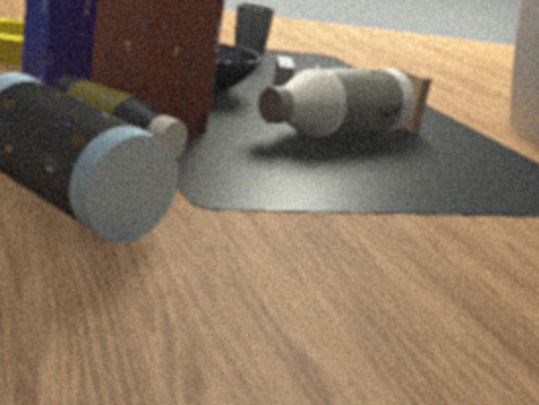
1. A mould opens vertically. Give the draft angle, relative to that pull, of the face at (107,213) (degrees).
approximately 0 degrees
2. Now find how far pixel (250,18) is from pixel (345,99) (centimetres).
approximately 32.2cm
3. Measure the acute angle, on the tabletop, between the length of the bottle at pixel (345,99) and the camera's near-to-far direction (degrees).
approximately 45 degrees
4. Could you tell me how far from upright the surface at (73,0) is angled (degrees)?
approximately 0 degrees
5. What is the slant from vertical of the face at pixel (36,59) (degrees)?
approximately 0 degrees
